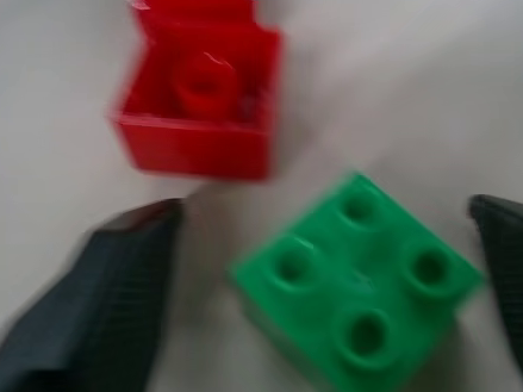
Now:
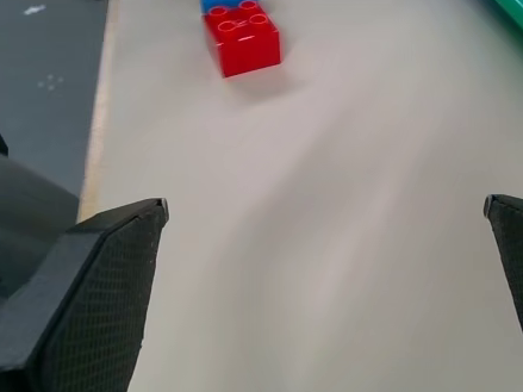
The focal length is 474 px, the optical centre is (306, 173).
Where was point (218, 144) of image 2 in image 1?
[96, 179]
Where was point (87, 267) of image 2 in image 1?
on the gripper
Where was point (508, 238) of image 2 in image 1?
on the gripper
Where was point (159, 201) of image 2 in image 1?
on the gripper
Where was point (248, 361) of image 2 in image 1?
out of view
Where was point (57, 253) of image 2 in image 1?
on the gripper
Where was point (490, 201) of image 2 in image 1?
on the gripper
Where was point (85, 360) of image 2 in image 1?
on the gripper
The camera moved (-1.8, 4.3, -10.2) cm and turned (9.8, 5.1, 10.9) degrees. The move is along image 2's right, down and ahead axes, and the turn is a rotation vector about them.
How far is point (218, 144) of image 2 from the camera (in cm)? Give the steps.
Same point in image 1: (96, 179)
Lens distortion: small
Corrected for the turn = (96, 179) rotated by (-9.8, -5.1, -10.9) degrees = (51, 310)
Parallax in x = 51 - 218 = -167 px
Pixels from centre = 51 - 306 = -255 px
Depth = (focal length · move right - pixels from centre · move ahead) / parallax = (474 · (-1.8) - (-255) · (-10.2)) / (-167) = (-853.2 - 2601) / (-167) = -3454.2 / (-167) = 20.7 cm
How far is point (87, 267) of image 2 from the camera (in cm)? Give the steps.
Same point in image 1: it moves with the camera, so can't triangulate
Depth by eye ≈ 6.7 cm
